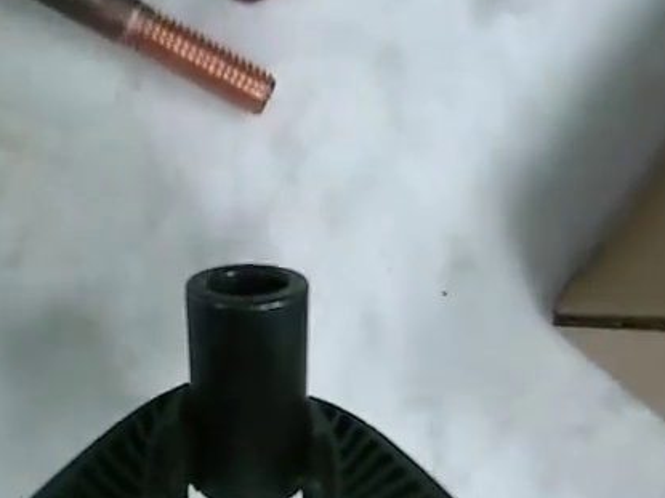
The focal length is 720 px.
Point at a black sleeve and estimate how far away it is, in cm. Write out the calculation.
Location: (249, 351)
Edge pixels: (189, 387), (307, 385)
Span in pixels = sqrt((307 - 189)^2 + (387 - 385)^2) = 118 px
True span: about 2.0 cm
Depth = focal length * true span / span in pixels = 720 * 2.0 / 118 = 12.2 cm
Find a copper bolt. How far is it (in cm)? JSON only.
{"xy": [88, 16], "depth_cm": 13.1}
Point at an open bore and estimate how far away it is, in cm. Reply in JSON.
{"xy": [249, 285], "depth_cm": 12.5}
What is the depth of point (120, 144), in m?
0.141
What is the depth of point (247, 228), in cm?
14.4
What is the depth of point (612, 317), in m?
0.137
